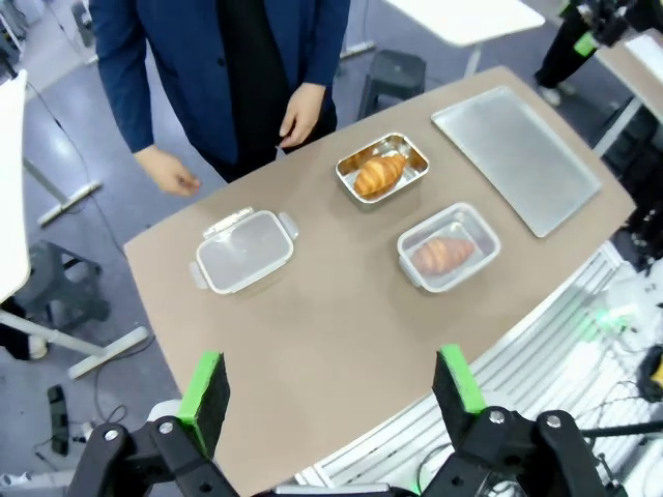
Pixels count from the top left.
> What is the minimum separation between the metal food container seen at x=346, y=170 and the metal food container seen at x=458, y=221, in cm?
8.3
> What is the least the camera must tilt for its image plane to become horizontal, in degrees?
24
